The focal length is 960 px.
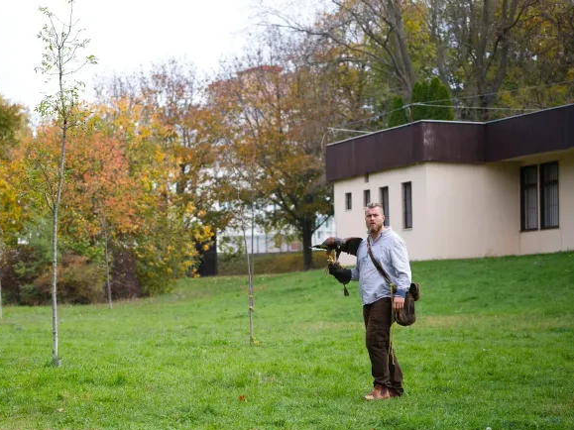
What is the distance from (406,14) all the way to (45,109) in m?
35.8

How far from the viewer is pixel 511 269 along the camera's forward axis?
29.0 meters

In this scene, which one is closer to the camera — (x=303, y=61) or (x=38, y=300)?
(x=38, y=300)

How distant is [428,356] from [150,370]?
4131 mm

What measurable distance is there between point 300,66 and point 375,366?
4040 centimetres

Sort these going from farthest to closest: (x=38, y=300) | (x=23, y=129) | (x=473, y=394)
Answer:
(x=23, y=129)
(x=38, y=300)
(x=473, y=394)

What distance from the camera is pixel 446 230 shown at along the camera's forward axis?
3548 cm

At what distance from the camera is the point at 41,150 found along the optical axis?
14.0 metres

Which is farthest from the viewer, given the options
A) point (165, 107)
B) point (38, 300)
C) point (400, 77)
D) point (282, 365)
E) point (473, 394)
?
point (165, 107)

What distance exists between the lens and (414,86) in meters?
39.1

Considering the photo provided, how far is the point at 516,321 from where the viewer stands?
19.8 meters

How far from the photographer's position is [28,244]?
114 feet

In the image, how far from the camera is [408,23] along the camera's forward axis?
4929 cm

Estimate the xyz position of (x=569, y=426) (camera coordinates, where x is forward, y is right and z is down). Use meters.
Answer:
(8.44, 2.48, 1.86)

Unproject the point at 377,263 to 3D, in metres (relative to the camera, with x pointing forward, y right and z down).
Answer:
(10.20, 0.96, 0.51)

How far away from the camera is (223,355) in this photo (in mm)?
14674

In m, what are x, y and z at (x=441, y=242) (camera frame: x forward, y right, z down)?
(35.42, 5.70, 1.00)

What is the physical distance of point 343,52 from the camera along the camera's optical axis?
47710 millimetres

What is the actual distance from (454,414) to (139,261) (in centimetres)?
2980

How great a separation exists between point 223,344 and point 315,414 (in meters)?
7.52

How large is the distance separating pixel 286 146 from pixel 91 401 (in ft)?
131

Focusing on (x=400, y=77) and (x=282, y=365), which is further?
(x=400, y=77)

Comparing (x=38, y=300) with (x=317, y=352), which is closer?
(x=317, y=352)
